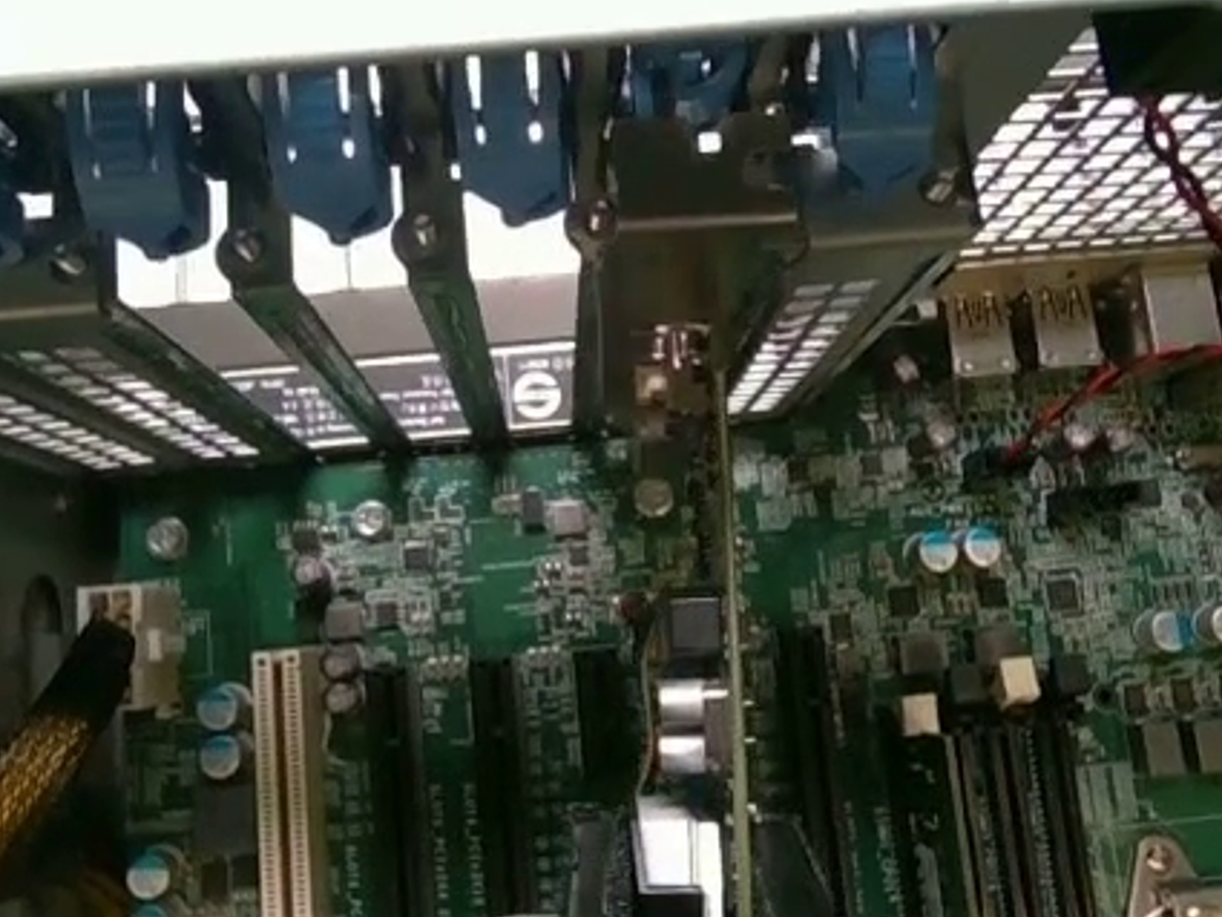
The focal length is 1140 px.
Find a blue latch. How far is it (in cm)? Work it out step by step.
Position in the image: (323, 153)
Edge pixels: (275, 164), (384, 150)
Span in pixels = √((384 - 275)² + (164 - 150)²) = 110 px
Real span ≈ 1.2 cm
Distance = focal length × real span / span in pixels = 1140 × 1.2 / 110 = 12.4 cm
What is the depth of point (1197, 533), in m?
0.24
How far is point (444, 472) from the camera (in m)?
0.23
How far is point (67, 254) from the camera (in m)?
0.13
